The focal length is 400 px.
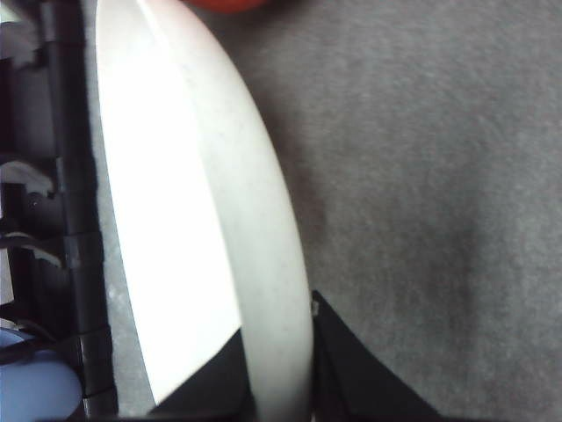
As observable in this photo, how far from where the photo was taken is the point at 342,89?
0.165 meters

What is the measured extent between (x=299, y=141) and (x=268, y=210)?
0.110 m

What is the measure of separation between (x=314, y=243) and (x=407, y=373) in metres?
0.067

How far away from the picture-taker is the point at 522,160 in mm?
131

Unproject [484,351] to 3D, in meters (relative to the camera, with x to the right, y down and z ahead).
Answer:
(0.070, 0.052, 0.147)

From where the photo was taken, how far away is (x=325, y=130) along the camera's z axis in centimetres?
17.2

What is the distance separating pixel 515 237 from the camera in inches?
5.34

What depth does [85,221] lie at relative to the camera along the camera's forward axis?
10.99 inches

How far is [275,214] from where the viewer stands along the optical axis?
3.03 inches

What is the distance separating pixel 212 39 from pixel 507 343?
0.137 metres

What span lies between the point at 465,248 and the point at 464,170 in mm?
28

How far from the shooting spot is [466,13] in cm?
13.6

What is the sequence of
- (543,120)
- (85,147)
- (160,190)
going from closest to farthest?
1. (543,120)
2. (160,190)
3. (85,147)

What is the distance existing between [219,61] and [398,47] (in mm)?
91

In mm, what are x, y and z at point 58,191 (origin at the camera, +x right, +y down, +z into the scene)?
(-155, -13, 266)

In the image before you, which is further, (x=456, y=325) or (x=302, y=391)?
(x=456, y=325)

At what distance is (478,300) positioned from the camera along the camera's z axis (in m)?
0.146

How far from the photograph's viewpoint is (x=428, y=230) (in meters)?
0.152

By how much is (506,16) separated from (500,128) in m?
0.036

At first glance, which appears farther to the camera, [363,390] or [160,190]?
[160,190]

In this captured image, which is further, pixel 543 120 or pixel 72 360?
pixel 72 360

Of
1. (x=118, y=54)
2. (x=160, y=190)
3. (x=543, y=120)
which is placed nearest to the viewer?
(x=543, y=120)

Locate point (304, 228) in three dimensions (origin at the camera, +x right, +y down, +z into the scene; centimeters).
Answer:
(0.6, 0.8, 18.6)
